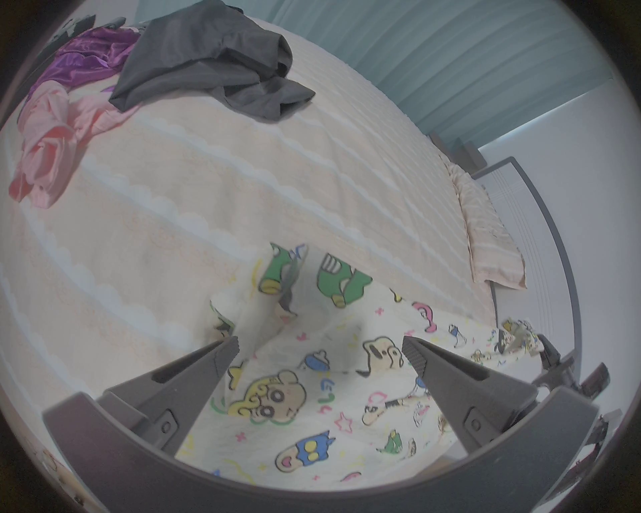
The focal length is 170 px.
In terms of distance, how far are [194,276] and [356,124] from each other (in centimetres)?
39.8

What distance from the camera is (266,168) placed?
0.163 metres

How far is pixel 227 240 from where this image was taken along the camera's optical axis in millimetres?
125

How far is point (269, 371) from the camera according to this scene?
0.103 m

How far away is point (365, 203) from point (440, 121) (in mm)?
1499

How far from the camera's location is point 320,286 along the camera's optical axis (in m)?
0.123

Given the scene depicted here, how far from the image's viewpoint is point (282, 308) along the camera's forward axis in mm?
114

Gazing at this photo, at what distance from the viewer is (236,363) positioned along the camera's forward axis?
98 mm

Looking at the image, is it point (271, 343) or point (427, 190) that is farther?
point (427, 190)

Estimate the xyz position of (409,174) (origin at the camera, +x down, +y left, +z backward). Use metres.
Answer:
(-0.205, -0.225, -0.377)

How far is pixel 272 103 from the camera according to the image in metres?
0.162

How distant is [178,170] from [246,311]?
0.134 metres

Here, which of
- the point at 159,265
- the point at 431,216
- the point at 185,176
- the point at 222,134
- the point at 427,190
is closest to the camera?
the point at 159,265

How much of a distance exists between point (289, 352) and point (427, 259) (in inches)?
11.51

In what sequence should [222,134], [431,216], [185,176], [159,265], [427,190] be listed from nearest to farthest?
[159,265]
[185,176]
[222,134]
[431,216]
[427,190]

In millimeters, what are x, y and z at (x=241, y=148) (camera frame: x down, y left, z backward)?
(-113, 81, -154)

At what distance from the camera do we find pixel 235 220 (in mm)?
133

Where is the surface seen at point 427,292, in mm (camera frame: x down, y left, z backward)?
(61, -184, -263)

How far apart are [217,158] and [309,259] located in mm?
132

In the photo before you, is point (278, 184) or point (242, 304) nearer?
point (242, 304)

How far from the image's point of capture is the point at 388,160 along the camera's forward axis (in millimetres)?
328

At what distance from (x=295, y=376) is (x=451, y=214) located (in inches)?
26.03

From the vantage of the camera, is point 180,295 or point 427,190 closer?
point 180,295
